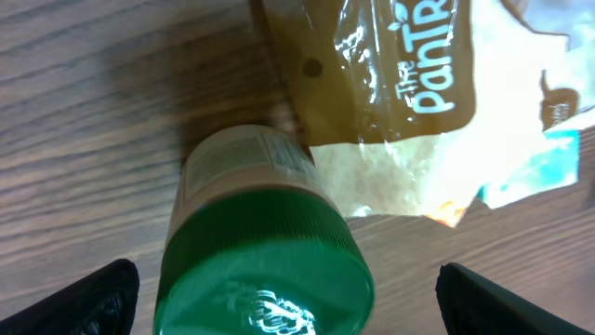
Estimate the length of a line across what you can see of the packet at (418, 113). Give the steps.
Real size ≈ 10.5 cm
Edges: (298, 113), (540, 113)
Size in pixels = 540 − 298 = 242 px
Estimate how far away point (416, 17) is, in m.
0.099
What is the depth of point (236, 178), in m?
0.097
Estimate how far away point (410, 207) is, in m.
0.141
